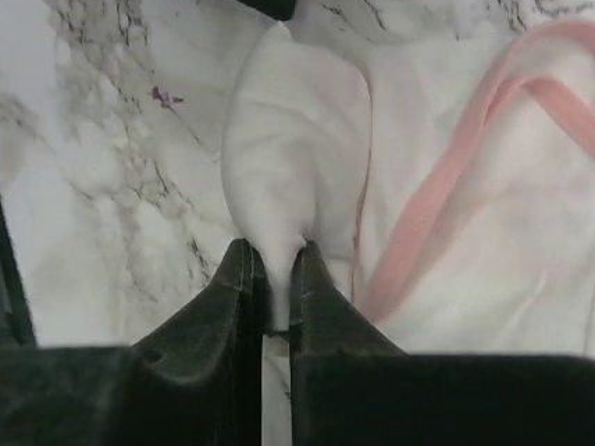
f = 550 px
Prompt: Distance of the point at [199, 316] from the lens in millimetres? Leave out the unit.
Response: 93

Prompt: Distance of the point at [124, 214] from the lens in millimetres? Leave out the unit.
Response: 191

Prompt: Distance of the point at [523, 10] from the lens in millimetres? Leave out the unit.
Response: 165

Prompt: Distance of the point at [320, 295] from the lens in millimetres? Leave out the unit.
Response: 102

